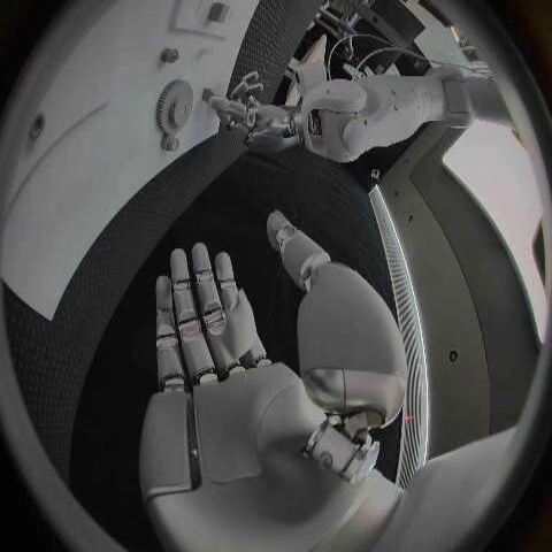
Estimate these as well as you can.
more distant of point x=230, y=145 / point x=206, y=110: Point x=230, y=145.
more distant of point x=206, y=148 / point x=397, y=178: Point x=397, y=178.
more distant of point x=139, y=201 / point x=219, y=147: Point x=219, y=147.
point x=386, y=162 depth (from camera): 2030 mm.
